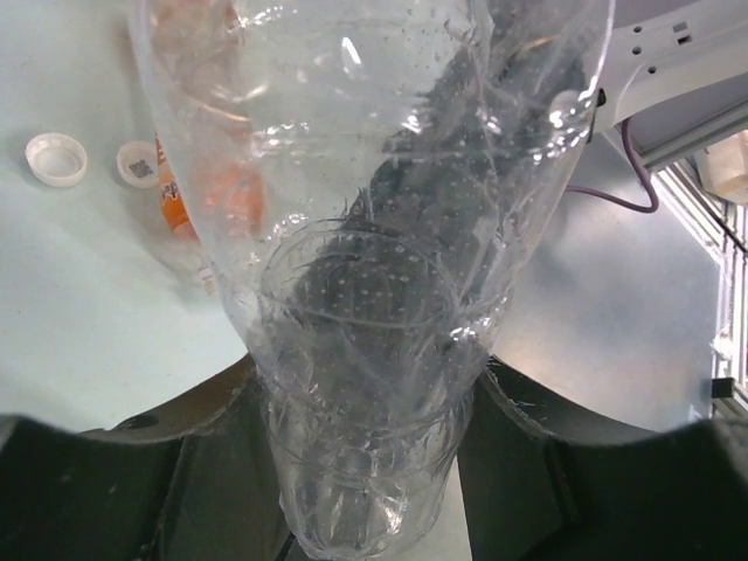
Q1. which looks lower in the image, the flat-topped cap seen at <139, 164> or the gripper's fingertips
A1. The gripper's fingertips

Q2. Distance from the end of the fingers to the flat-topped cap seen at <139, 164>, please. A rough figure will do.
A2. 25 cm

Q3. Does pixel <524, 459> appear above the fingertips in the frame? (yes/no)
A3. No

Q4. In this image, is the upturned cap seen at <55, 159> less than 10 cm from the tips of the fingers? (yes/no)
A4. No

